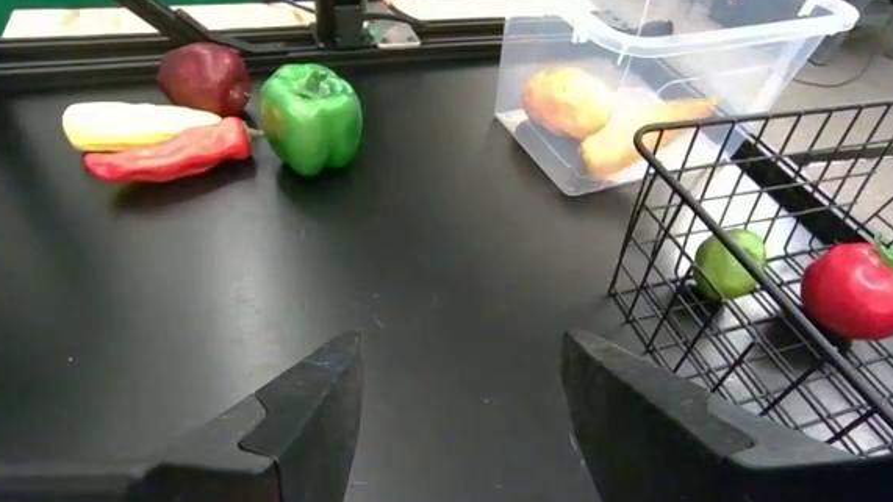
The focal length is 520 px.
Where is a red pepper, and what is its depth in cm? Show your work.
Position in the image: (182, 157)
Edge pixels: (95, 176), (248, 136)
Apparent span = sqrt((248 - 95)^2 + (176 - 136)^2) = 158 px
Real span ≈ 11.7 cm
Distance = focal length * real span / apparent span = 520 * 11.7 / 158 = 38.5 cm
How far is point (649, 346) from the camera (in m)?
0.350
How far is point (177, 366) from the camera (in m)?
0.312
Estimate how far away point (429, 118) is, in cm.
51.9
